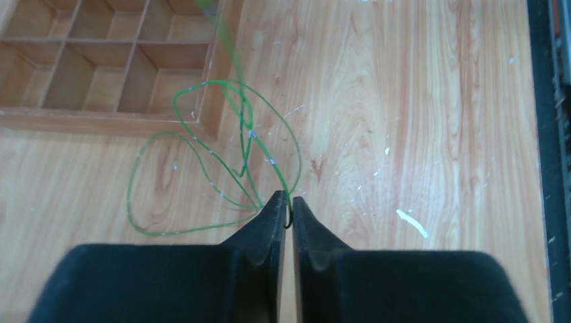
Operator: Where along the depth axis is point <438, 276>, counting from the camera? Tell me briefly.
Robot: Looking through the camera, point <438, 276> is about 32 millimetres away.
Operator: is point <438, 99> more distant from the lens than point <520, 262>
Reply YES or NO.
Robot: YES
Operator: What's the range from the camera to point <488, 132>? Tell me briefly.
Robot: Measured from the camera, point <488, 132> is 281 millimetres away.
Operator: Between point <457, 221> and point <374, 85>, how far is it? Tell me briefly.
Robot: The direct distance between point <374, 85> and point <457, 221> works out to 156 millimetres.
